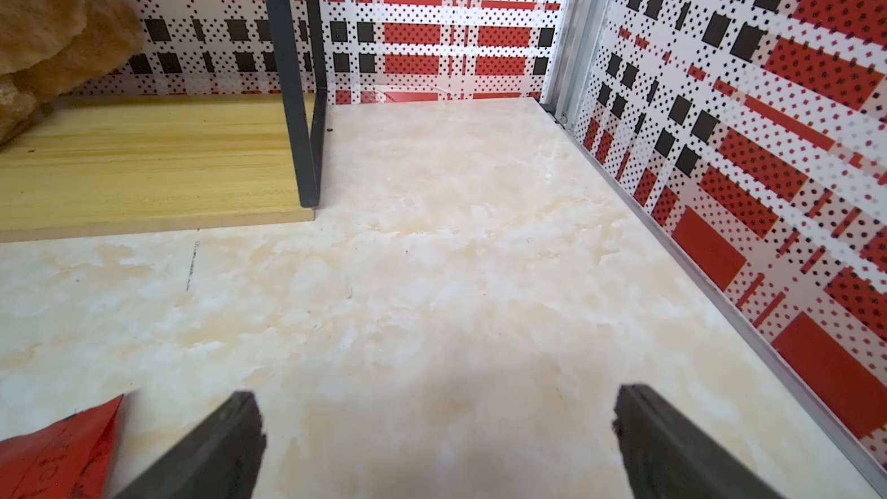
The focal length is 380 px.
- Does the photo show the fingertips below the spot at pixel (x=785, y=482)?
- No.
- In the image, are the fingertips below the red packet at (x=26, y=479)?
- No.
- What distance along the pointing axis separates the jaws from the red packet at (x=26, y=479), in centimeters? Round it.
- The red packet at (x=26, y=479): 3 centimeters.
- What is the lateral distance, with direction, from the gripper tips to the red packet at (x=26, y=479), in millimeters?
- That's 168 millimeters left.
